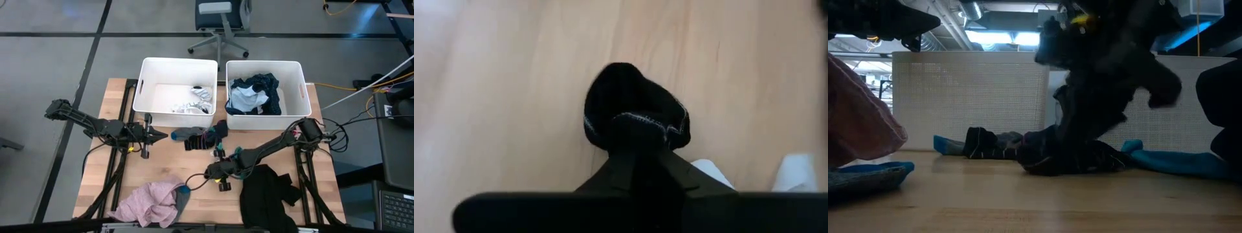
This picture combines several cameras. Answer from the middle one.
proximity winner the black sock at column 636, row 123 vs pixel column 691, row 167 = pixel column 691, row 167
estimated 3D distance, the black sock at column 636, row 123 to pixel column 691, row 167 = 3.1 cm
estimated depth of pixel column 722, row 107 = 12.8 cm
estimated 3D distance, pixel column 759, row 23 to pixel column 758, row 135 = 7.6 cm
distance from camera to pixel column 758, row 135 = 12.7 cm
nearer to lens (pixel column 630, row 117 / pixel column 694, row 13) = pixel column 630, row 117
